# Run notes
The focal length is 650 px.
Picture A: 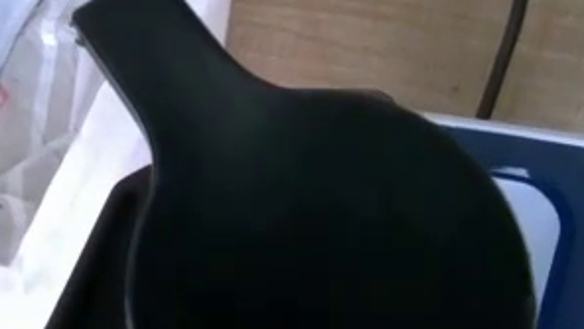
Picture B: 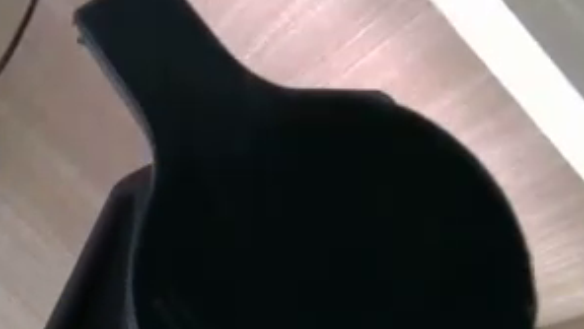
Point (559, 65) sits 355 millimetres from the camera.
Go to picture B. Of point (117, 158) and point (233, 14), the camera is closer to point (117, 158).
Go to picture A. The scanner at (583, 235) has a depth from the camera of 165 millimetres.
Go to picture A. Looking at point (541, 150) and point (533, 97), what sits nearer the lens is point (541, 150).
